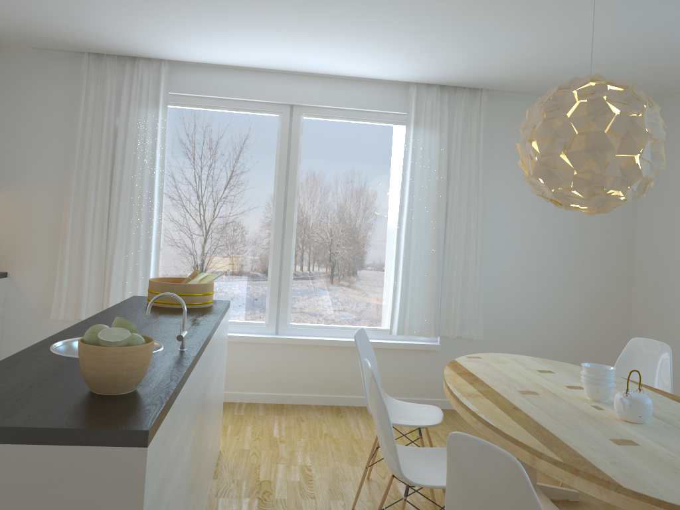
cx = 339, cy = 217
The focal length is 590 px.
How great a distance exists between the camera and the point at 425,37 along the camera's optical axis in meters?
3.74

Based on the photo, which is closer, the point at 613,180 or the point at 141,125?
the point at 613,180

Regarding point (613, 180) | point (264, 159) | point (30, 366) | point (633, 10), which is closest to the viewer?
point (30, 366)

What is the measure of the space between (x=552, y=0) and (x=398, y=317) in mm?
2699

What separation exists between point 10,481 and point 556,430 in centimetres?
185

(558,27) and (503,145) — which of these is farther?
(503,145)

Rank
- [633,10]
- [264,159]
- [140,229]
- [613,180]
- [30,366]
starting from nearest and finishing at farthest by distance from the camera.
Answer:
[30,366] → [613,180] → [633,10] → [140,229] → [264,159]

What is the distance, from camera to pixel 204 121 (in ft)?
15.9

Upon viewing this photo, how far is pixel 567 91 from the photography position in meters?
2.54

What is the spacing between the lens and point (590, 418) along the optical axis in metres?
2.46

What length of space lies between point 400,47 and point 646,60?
1.64m

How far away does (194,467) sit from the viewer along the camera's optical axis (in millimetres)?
2380

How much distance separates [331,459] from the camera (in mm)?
3695

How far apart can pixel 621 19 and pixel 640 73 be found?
114 cm

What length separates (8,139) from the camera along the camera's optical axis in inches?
181

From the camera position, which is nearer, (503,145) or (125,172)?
(125,172)

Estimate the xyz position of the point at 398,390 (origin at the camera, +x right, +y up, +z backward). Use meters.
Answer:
(0.49, -1.44, -4.91)

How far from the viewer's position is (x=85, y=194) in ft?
15.1

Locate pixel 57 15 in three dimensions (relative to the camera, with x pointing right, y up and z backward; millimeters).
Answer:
(-1814, 1299, -3773)

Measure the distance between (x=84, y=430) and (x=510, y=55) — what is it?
139 inches

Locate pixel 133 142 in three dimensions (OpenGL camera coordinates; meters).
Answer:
(-1.63, 0.60, -4.64)

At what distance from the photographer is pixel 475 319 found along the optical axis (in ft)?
16.1

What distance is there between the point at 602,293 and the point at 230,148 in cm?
343
